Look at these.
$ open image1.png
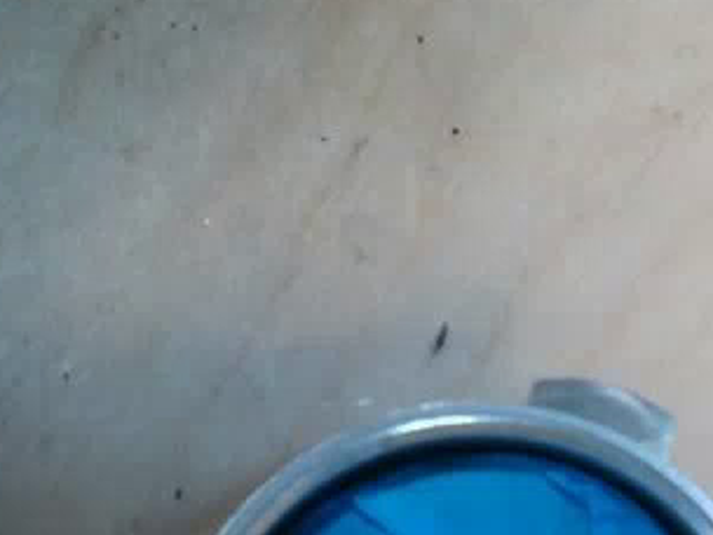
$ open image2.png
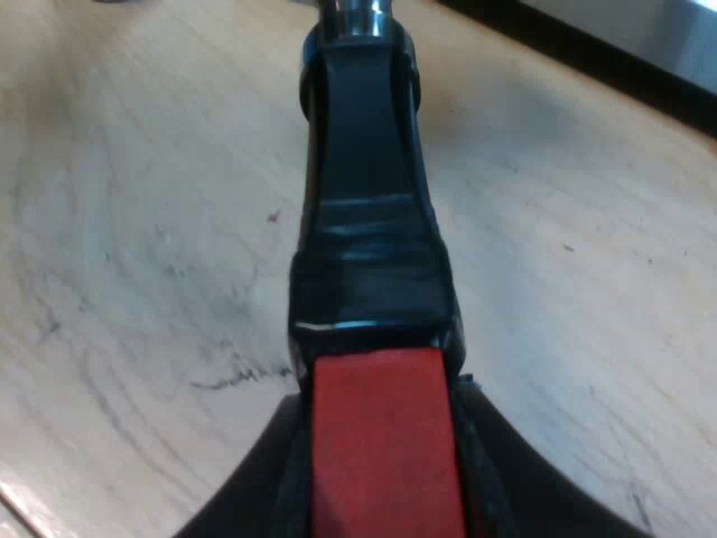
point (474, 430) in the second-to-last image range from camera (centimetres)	12.7
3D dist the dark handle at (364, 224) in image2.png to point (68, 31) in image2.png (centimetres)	24.8
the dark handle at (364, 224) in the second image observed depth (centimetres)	10.8
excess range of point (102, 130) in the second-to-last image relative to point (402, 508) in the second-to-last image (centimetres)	2.9
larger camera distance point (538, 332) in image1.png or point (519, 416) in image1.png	point (538, 332) in image1.png
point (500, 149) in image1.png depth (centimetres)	16.1
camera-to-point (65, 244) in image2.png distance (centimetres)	24.5
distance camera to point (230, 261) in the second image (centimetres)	24.0
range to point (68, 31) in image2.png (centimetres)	29.6
